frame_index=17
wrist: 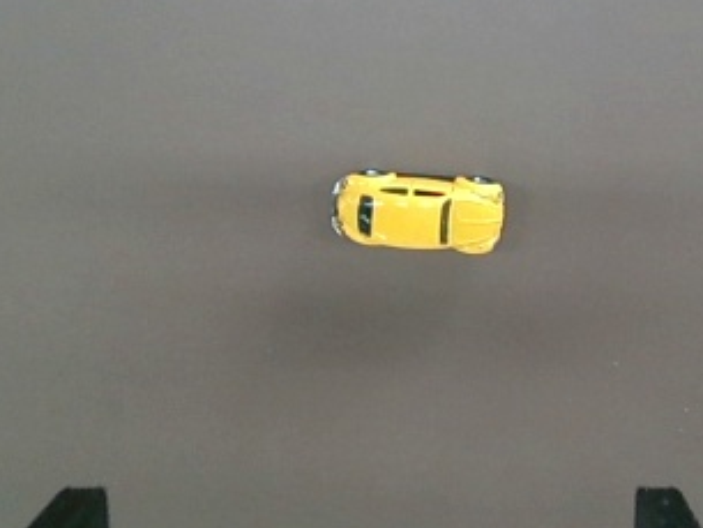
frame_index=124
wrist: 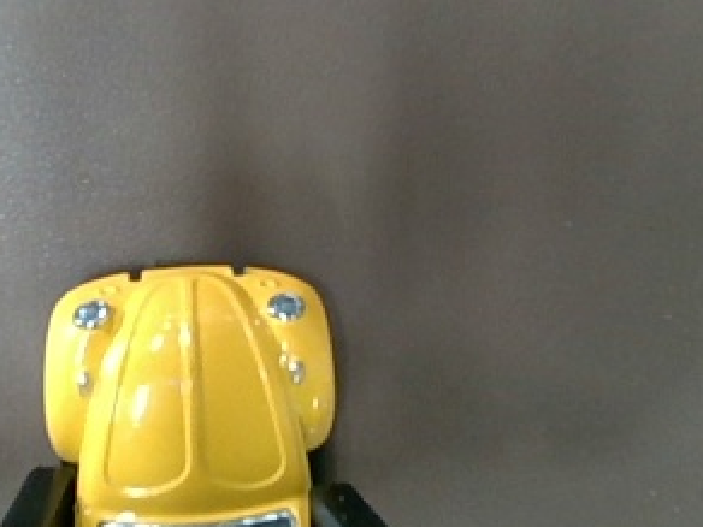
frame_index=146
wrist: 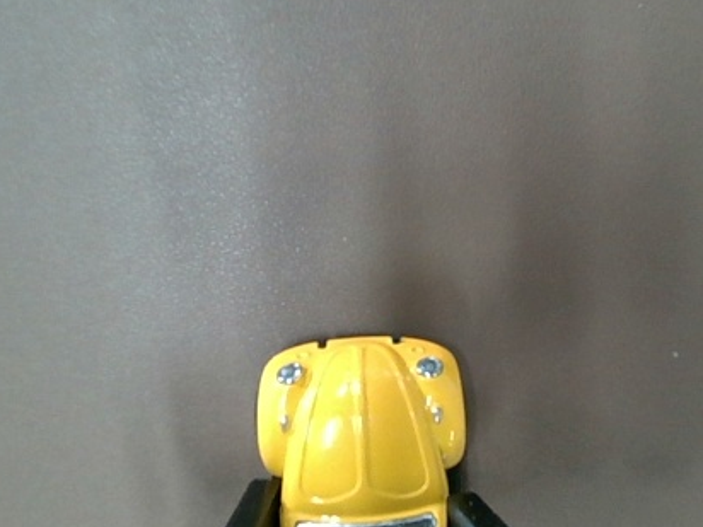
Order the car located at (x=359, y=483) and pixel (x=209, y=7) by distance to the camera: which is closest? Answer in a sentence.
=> Checking the car located at (x=359, y=483) against pixel (x=209, y=7), the one with less depth is the car located at (x=359, y=483).
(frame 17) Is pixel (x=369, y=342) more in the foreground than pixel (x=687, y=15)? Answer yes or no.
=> no
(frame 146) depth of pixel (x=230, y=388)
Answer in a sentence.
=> In camera coordinates, pixel (x=230, y=388) has a depth of 0.167 metres.
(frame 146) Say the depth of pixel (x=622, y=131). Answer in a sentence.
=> From the lens, pixel (x=622, y=131) is about 0.154 metres away.
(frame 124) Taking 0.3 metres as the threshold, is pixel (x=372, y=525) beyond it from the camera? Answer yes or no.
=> no
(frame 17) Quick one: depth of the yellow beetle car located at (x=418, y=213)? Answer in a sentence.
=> Judging by eye, the yellow beetle car located at (x=418, y=213) is 0.553 metres from the camera.
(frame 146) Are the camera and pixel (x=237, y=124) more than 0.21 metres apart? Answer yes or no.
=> no
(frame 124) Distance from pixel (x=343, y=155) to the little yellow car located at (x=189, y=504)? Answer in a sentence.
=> The estimated distance from pixel (x=343, y=155) to the little yellow car located at (x=189, y=504) is 0.066 metres.
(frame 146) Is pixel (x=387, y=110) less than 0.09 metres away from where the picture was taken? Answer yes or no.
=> no
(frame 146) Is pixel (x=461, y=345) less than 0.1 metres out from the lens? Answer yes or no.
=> no
